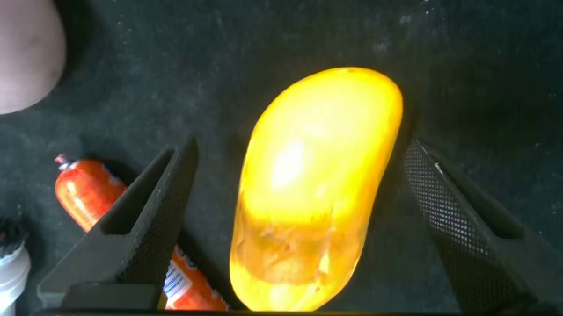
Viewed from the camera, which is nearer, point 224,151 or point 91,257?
point 91,257

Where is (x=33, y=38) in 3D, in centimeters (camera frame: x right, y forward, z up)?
(-9.5, 11.0, 4.8)

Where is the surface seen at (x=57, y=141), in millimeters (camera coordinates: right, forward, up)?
(-119, 151, 10)

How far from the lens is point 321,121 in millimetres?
101

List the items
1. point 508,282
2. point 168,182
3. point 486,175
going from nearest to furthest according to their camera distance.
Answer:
point 508,282 < point 168,182 < point 486,175

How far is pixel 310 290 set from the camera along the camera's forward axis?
11.7 centimetres

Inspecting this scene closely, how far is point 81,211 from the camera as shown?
14.0cm

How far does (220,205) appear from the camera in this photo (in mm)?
156

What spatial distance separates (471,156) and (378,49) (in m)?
0.064

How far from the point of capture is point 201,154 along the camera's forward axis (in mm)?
145

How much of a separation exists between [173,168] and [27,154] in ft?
0.359

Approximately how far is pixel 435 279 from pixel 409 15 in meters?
0.133

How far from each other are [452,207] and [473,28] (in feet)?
0.224

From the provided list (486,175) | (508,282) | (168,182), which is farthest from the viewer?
(486,175)

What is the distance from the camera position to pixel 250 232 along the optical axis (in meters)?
0.119

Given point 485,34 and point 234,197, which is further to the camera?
point 234,197

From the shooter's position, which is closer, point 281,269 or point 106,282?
point 106,282

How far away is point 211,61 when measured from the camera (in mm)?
125

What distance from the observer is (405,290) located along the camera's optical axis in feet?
0.525

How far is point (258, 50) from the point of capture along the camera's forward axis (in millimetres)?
121

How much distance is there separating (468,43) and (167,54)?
0.123 m

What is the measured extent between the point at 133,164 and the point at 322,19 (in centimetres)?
11.8

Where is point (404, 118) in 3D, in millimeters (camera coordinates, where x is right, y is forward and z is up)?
(54, 123, 18)
